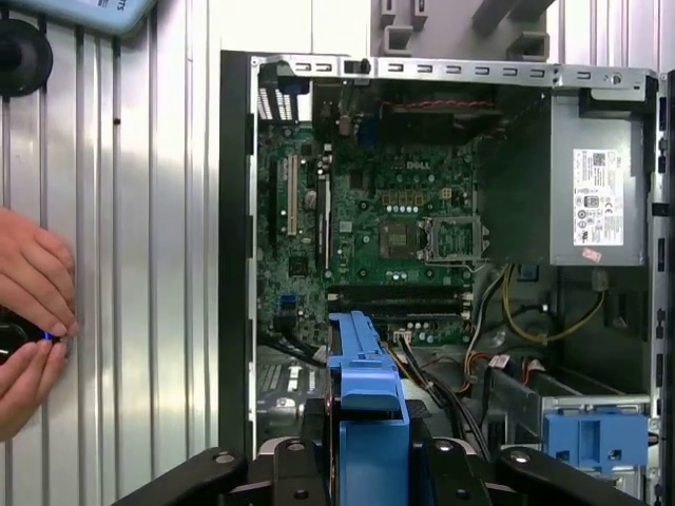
<question>For someone facing the lens head-on, which arm, left or right, would have to reach across their body to touch the blue latch at 603,440?
A) right B) left</question>
<answer>A) right</answer>
<question>Once the photo is flipped top to bottom, which side of the frame holds the blue latch at 603,440, right or left?
A) left B) right</question>
<answer>B) right</answer>
